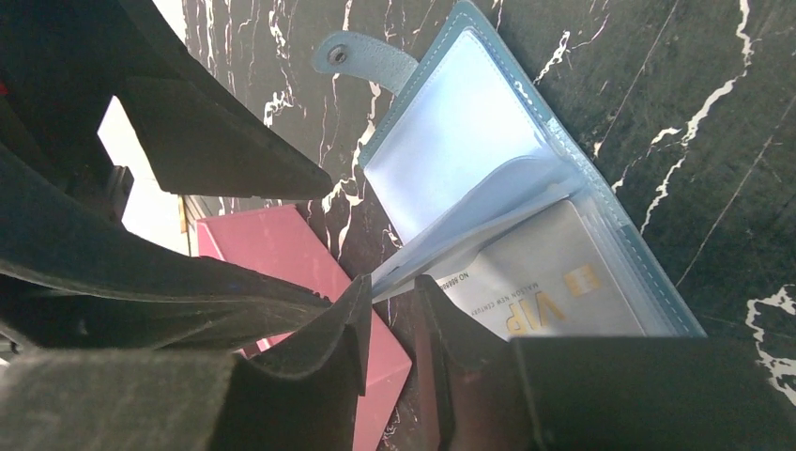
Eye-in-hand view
The pale credit card at column 534, row 288 — depth, in inches? Digits only.
6.1
whats the distance gripper tips -> the card holder at column 512, row 225
[inches] Digits only.
2.1
Q: lateral offset of the pale credit card at column 534, row 288 from the end effector's fingertips. [inches] Digits only. Count right as positive.
+2.3
